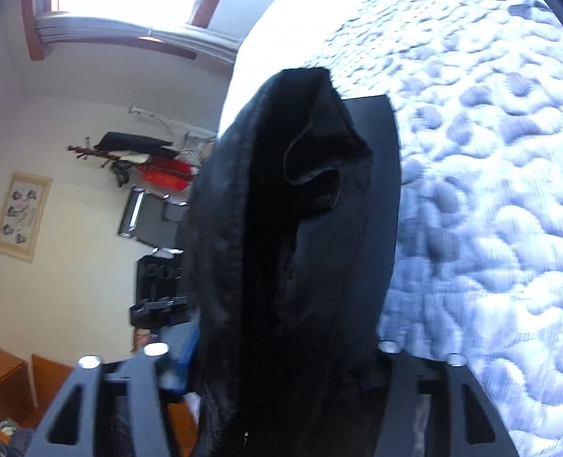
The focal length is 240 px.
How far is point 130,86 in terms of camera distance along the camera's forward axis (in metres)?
1.992

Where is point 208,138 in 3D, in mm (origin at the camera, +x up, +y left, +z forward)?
(1131, 896, 2770)

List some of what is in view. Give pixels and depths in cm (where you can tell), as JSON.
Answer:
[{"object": "pants", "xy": [291, 247]}, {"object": "coat rack", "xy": [130, 156], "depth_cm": 191.6}]

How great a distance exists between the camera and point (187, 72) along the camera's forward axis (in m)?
1.966

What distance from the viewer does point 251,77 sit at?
0.813m

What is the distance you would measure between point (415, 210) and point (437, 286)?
0.053 metres

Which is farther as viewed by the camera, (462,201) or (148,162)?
(148,162)

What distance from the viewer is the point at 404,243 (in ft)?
0.478

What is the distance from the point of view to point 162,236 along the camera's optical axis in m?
1.976

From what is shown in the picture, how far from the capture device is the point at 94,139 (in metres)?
2.070

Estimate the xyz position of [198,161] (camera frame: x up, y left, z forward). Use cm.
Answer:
(77.1, 93.4, 254.0)

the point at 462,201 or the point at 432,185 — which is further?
the point at 432,185

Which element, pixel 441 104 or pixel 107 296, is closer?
pixel 441 104

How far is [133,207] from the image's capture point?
1683mm

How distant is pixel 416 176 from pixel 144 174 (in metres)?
2.543

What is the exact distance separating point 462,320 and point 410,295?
41 millimetres

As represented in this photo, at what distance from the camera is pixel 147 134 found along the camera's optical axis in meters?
2.400

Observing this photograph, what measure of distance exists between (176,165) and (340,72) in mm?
2344
